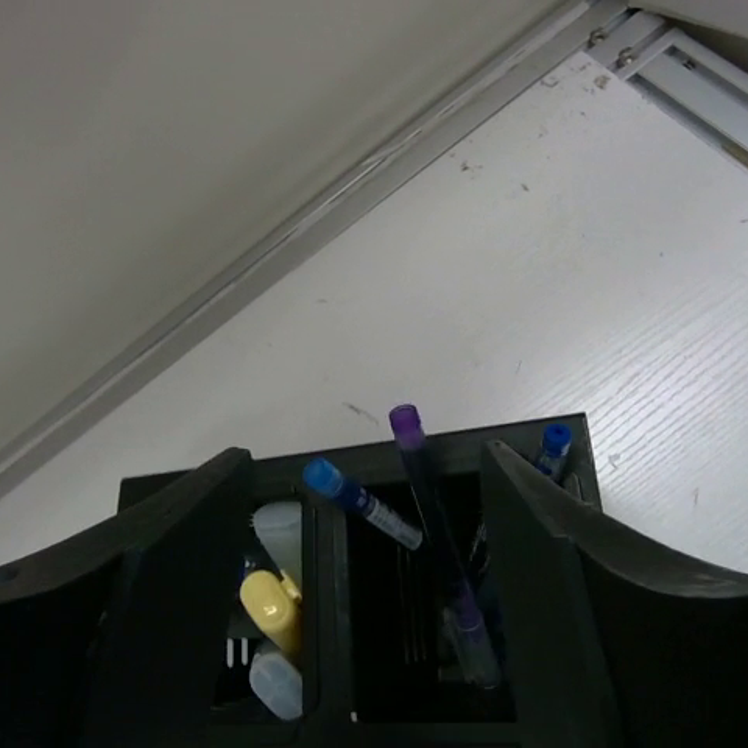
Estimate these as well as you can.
Comparing the yellow highlighter at <268, 603> with the blue pen at <320, 474>, the fingertips are nearer to the blue pen.
